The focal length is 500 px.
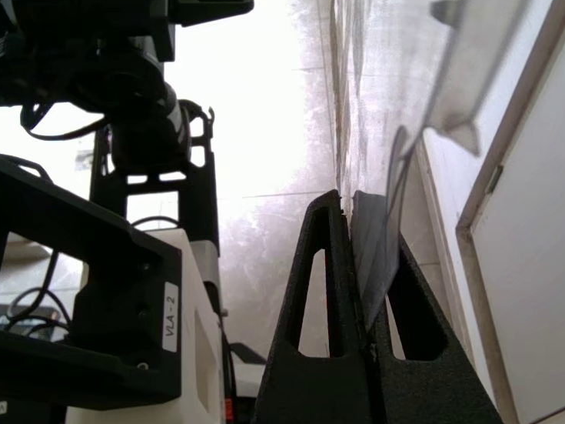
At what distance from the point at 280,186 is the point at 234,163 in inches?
7.70

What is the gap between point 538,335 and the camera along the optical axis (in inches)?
37.37

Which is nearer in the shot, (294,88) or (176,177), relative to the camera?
(176,177)

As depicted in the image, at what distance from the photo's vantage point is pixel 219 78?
6.632 ft

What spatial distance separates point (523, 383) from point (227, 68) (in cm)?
156.4

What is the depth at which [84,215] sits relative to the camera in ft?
0.889

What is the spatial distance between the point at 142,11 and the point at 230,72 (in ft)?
5.237

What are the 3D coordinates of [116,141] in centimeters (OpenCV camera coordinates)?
(-20.2, -8.5, 62.0)

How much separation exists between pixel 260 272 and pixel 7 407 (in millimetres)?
1089

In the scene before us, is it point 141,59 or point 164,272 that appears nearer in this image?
point 164,272

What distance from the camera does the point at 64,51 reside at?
50.3 cm

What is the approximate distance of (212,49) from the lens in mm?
2104

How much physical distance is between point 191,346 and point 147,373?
2.35 inches

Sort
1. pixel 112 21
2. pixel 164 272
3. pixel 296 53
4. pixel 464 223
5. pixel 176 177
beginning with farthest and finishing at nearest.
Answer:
pixel 296 53 > pixel 464 223 > pixel 176 177 > pixel 112 21 > pixel 164 272

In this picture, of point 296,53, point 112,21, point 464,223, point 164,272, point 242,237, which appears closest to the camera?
point 164,272

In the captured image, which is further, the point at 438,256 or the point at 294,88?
the point at 294,88

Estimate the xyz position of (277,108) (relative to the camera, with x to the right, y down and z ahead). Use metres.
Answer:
(-0.021, -0.394, 1.908)

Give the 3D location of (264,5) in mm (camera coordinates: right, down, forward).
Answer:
(-77, -904, 2207)

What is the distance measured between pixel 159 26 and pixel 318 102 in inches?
57.14

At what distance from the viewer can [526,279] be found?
991mm

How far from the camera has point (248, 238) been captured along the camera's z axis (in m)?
1.619

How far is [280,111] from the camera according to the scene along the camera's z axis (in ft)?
6.222

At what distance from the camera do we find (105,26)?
49.2 centimetres
